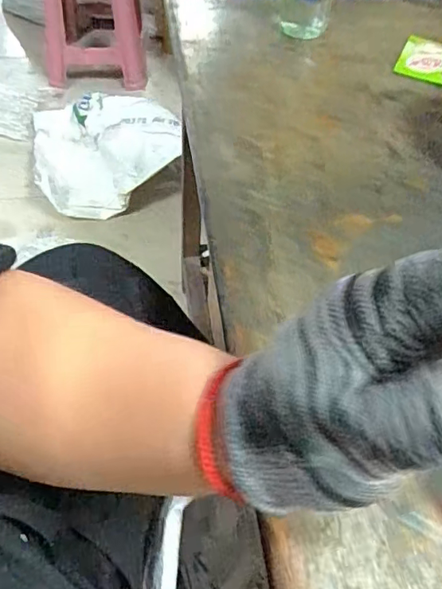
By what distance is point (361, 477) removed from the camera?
160 mm

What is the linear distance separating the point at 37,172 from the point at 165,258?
422 millimetres

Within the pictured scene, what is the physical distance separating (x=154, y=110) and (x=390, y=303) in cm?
143.6

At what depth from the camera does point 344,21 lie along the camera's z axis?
30.65 inches

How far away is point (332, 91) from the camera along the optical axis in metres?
0.650

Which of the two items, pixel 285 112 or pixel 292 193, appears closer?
pixel 292 193

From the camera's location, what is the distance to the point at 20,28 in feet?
6.693

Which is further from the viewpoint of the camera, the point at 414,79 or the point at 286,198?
the point at 414,79

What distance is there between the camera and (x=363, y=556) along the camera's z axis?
33.8 centimetres

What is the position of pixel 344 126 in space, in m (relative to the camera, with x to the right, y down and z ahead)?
(0.148, -0.201, 0.608)

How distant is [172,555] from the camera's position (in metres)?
0.449

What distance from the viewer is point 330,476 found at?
0.163 meters

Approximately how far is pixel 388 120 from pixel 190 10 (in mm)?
383

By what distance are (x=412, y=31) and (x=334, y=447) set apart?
0.808 meters

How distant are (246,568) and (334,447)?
1.750ft

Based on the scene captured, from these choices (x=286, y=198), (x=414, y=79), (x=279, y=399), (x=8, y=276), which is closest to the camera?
(x=279, y=399)

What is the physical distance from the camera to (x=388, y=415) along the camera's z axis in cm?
14.4

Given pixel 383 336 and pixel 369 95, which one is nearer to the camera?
pixel 383 336

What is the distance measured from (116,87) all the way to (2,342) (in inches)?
70.95

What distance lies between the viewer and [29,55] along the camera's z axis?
1.880 m

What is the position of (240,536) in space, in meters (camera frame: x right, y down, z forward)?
(0.023, 0.291, 0.625)

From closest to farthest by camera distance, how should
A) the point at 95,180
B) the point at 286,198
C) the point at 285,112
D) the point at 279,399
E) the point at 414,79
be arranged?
the point at 279,399, the point at 286,198, the point at 285,112, the point at 414,79, the point at 95,180

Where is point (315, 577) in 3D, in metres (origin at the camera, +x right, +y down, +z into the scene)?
(0.060, 0.178, 0.328)
